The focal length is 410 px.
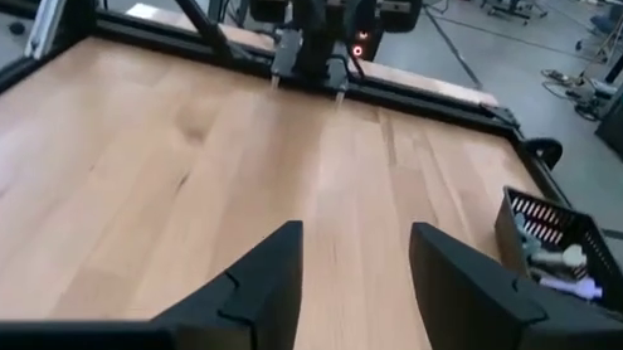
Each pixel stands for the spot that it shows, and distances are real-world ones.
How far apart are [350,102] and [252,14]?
255 millimetres

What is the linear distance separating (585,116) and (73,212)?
14.156 ft

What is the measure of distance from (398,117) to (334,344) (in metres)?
0.434

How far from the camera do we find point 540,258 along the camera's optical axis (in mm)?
430

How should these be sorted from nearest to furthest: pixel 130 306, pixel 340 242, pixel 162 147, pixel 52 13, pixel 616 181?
pixel 130 306 → pixel 340 242 → pixel 162 147 → pixel 52 13 → pixel 616 181

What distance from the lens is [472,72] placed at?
367.3 cm

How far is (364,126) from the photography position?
2.029ft

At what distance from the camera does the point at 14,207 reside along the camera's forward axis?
0.355 metres

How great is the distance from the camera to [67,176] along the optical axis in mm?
397

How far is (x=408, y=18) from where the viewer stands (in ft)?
1.545

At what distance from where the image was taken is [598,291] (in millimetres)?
384

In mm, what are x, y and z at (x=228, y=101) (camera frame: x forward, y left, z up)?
(583, 118, 105)

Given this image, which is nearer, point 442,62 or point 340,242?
point 340,242

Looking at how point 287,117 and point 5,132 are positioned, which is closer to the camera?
point 5,132

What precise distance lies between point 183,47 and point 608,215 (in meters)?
2.602

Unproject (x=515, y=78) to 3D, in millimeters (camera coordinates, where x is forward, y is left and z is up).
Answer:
(3862, -1971, 931)

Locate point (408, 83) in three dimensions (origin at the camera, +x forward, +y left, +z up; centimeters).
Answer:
(79.3, -19.0, 17.9)

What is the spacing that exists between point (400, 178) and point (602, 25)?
5.531m

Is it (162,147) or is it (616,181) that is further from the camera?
(616,181)

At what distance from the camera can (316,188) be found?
0.474 m

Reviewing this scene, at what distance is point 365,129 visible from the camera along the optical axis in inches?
24.25

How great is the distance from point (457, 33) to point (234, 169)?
14.942ft

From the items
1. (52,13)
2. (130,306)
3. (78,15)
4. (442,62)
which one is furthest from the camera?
(442,62)
